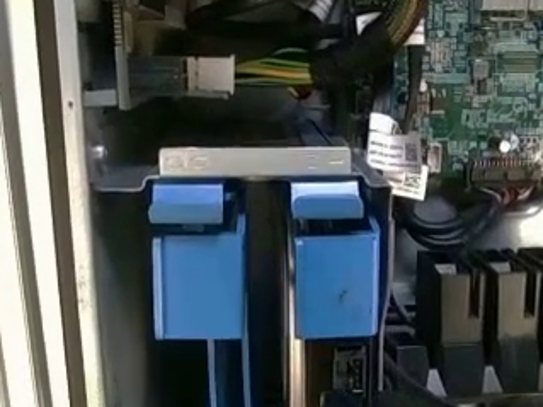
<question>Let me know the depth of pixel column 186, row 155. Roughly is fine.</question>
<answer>16 centimetres.</answer>
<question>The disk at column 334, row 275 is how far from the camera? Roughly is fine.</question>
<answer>16 centimetres.</answer>
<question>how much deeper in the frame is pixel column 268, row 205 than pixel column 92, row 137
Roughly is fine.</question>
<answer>3 centimetres.</answer>
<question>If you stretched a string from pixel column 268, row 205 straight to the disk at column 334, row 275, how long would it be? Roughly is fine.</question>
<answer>3 centimetres.</answer>
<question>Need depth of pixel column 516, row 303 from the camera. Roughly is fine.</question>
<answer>23 centimetres.</answer>
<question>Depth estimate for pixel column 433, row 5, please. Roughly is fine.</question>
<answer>28 centimetres.</answer>
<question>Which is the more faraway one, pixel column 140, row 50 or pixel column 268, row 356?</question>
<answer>Pixel column 268, row 356.</answer>
